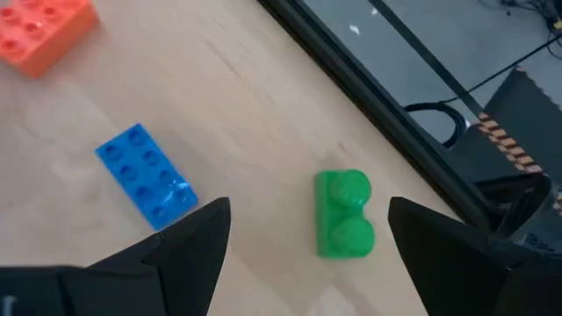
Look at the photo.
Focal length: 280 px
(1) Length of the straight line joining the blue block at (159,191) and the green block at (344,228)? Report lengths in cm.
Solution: 11.9
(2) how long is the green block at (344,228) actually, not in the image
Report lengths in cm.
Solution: 5.8
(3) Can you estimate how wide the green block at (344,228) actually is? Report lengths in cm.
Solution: 3.3
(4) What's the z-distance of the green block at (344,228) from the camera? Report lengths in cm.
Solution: 18.5
